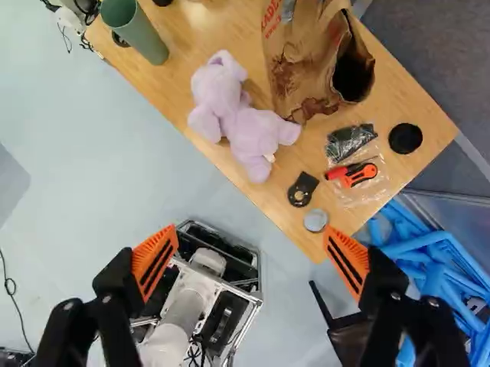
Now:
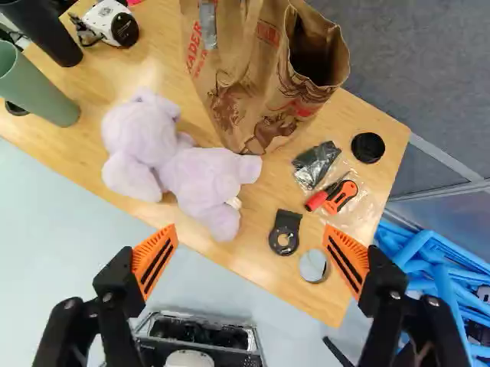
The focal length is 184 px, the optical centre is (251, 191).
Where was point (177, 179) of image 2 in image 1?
[234, 130]
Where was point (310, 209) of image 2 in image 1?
[328, 179]
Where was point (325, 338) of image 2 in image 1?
[311, 281]
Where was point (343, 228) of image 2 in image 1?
[349, 201]
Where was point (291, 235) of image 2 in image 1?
[306, 193]
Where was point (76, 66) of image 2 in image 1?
[168, 7]
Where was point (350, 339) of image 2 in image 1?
[331, 290]
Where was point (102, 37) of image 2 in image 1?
out of view
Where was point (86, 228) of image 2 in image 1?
[149, 145]
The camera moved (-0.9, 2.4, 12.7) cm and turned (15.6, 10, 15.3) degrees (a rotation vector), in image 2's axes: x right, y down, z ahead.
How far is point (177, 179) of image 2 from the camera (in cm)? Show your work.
In image 1: (234, 130)
Lens distortion: small
Corrected for the turn = (234, 130) rotated by (-15.6, -10, -15.3) degrees = (194, 191)
Disparity in x = 194 - 177 = 17 px
Pixels from centre = 194 - 251 = -57 px
Depth = (focal length * move right - pixels from centre * move ahead) / disparity = (184 * (-0.9) - (-57) * 12.7) / 17 = (-165.6 - (-723.9)) / 17 = 558.3 / 17 = 32.8 cm
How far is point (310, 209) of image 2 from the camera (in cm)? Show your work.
In image 1: (328, 179)
Lens distortion: small
Corrected for the turn = (328, 179) rotated by (-15.6, -10, -15.3) degrees = (294, 213)
Disparity in x = 294 - 310 = -16 px
Pixels from centre = 294 - 251 = 43 px
Depth = (focal length * move right - pixels from centre * move ahead) / disparity = (184 * (-0.9) - 43 * 12.7) / (-16) = (-165.6 - 546.1) / (-16) = -711.7 / (-16) = 44.5 cm
